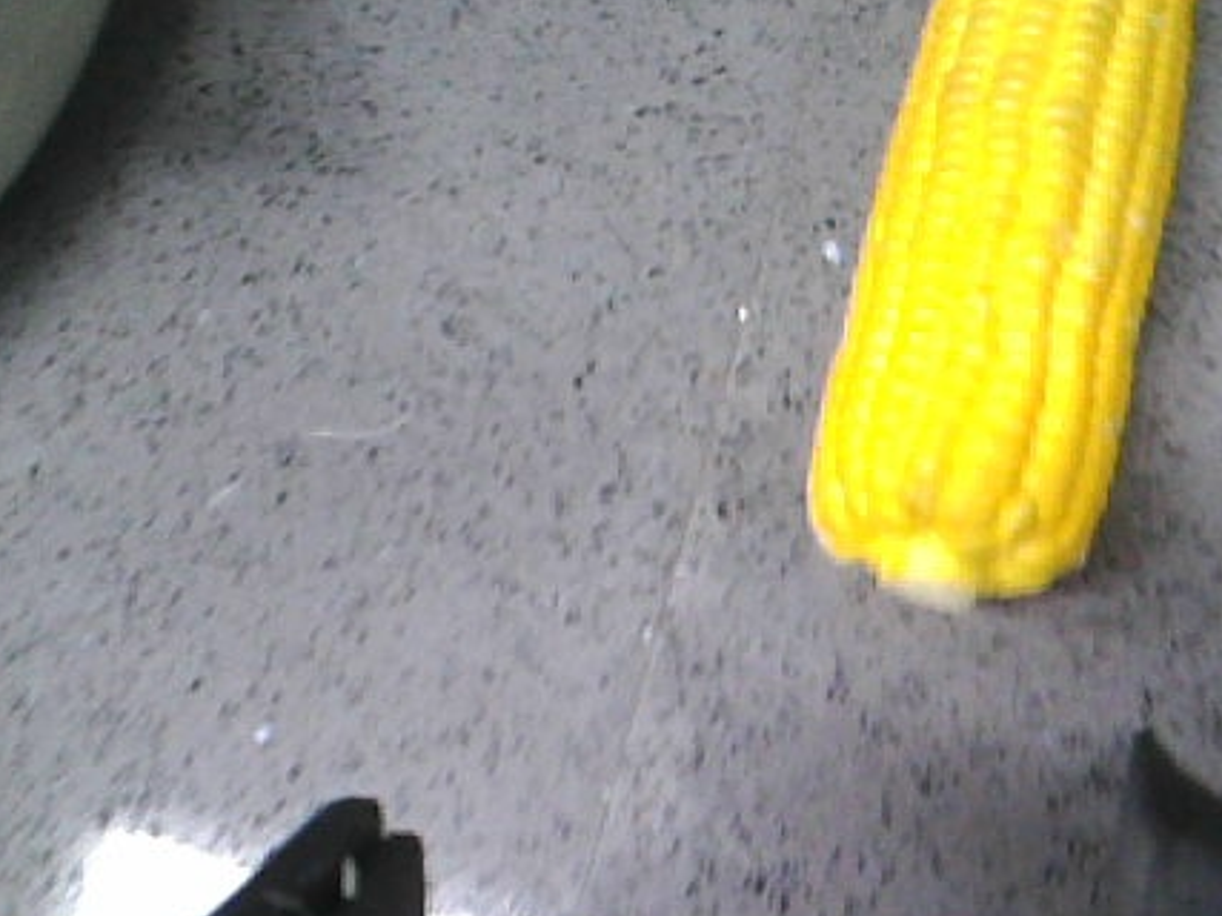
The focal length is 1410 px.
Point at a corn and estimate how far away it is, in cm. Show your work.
Position in the image: (977, 402)
Edge pixels: (880, 187), (1155, 246)
Apparent size = √((1155 - 880)² + (246 - 187)²) = 281 px
True size ≈ 4.6 cm
Depth = focal length · true size / apparent size = 1410 · 4.6 / 281 = 23.1 cm
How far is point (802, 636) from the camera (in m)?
0.258
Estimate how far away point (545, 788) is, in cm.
25.5
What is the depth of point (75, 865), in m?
0.258
